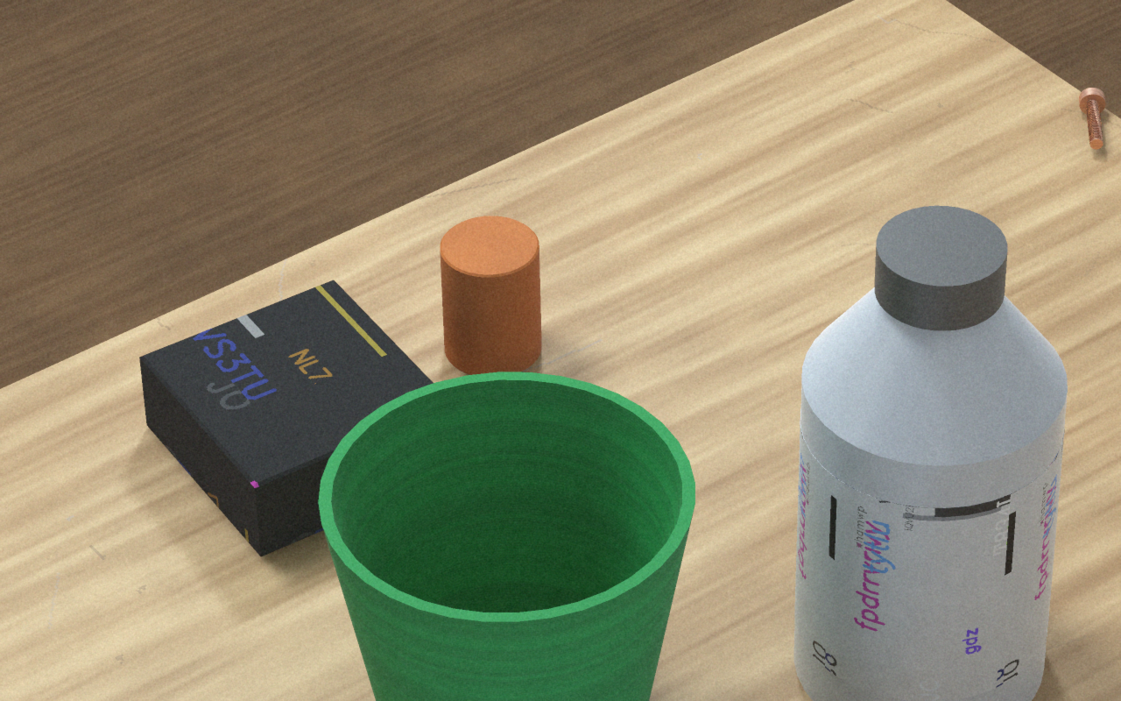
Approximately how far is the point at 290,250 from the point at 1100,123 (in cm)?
150.7

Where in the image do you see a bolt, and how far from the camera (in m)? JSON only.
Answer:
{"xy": [1093, 110], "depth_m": 1.158}

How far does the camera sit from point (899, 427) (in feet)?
2.988

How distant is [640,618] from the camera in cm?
91.1

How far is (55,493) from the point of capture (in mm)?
1044

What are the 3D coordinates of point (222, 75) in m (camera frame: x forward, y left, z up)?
(2.779, 0.236, 0.192)

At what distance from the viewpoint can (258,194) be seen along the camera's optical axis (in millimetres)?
2671

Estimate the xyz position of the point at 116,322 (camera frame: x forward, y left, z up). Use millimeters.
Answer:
(2568, 287, 18)

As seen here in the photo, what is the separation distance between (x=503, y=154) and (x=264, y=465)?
1697mm

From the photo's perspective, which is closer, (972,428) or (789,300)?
(972,428)

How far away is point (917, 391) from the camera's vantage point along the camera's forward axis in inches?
35.80

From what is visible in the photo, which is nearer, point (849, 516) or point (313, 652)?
point (849, 516)

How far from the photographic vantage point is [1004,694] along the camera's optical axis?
0.965 m

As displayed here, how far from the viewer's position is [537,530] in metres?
0.975

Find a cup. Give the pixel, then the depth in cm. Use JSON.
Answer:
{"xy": [509, 540], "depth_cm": 97.7}

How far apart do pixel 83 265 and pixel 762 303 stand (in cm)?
156.0

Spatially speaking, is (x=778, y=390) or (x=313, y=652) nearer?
(x=313, y=652)

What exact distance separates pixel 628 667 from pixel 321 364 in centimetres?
16.1

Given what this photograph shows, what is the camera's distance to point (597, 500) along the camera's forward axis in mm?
964
